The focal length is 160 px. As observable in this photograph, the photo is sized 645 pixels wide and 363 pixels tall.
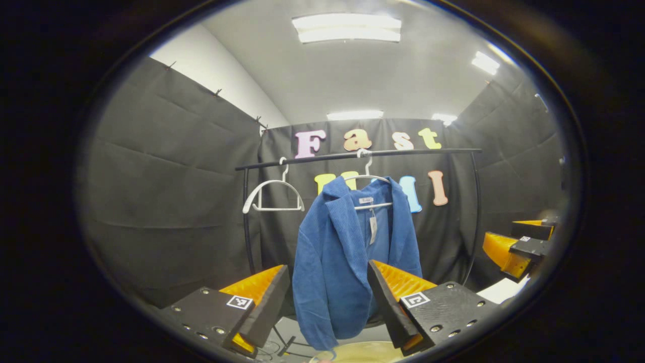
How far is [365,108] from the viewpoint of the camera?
278.8 cm

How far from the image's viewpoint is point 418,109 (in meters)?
2.385

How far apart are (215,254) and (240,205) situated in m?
0.466

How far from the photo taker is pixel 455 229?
0.873m

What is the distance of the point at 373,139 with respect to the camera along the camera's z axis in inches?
50.28

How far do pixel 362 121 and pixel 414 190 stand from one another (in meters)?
0.849

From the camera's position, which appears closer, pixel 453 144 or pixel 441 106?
pixel 453 144

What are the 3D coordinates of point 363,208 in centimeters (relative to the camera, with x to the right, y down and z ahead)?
(12.4, 8.8, 47.9)

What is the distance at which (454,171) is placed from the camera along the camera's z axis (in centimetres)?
92.1

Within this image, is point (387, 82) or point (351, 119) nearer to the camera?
point (351, 119)

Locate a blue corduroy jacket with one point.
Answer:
(342,252)

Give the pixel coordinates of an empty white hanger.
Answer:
[272, 194]

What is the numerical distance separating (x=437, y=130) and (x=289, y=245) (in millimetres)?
1585

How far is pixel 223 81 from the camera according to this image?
134.6cm

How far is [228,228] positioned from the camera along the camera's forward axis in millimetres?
940

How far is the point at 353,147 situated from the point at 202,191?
121.0 cm

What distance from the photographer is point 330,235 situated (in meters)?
0.366

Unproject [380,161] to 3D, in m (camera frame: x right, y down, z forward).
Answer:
(0.452, -0.192, 1.187)

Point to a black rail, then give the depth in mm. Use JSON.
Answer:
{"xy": [358, 155], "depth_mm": 511}

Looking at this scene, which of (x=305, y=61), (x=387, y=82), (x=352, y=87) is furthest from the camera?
(x=352, y=87)

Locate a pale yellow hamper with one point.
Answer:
(363, 353)
